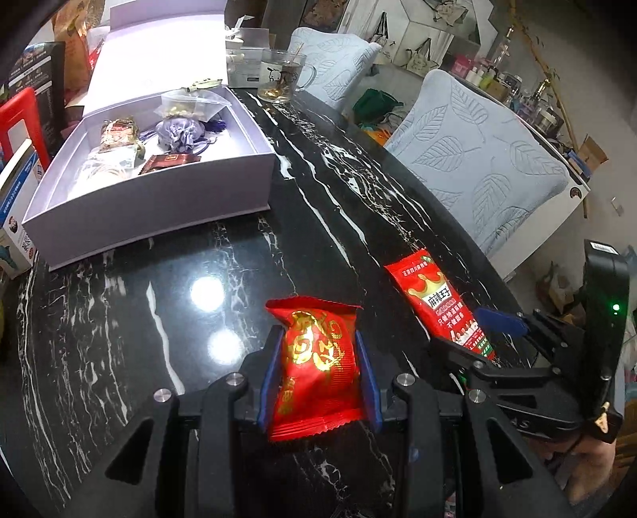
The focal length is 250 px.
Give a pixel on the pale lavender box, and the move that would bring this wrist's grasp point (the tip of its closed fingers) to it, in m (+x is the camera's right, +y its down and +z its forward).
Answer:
(159, 199), offset (-0.114, -0.085, 0.015)

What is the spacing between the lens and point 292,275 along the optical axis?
7.10 inches

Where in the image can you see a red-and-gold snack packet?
(315, 367)

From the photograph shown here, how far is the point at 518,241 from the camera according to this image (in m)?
1.122

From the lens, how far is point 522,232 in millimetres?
1077

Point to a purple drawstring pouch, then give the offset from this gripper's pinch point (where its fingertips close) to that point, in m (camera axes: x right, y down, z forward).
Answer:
(179, 133), offset (-0.150, -0.183, 0.076)

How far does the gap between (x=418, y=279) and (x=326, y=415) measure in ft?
0.475

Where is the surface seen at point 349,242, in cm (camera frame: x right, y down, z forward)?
(2.9, -2.4, 21.5)

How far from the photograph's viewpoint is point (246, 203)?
0.636 ft

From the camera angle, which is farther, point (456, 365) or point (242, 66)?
point (242, 66)

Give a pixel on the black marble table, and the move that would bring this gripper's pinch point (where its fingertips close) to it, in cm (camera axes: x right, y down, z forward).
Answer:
(159, 318), offset (-10.3, -0.2, 0.3)

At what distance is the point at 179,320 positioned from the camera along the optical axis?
0.451ft

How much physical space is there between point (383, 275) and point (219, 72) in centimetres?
35.5

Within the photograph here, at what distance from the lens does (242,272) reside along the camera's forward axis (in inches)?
6.70

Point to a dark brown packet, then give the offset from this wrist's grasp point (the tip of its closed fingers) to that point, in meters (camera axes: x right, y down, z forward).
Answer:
[169, 162], offset (-0.149, -0.143, 0.067)

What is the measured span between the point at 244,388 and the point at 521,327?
0.220m

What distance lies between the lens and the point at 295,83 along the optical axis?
371mm

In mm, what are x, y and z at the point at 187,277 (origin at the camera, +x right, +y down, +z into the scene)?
(-92, 5, 156)

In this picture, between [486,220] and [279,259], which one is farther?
[486,220]

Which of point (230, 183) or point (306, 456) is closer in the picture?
point (306, 456)

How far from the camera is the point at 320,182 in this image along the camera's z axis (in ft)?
0.843

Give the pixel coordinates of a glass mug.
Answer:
[284,75]

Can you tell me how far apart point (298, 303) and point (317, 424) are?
58 mm
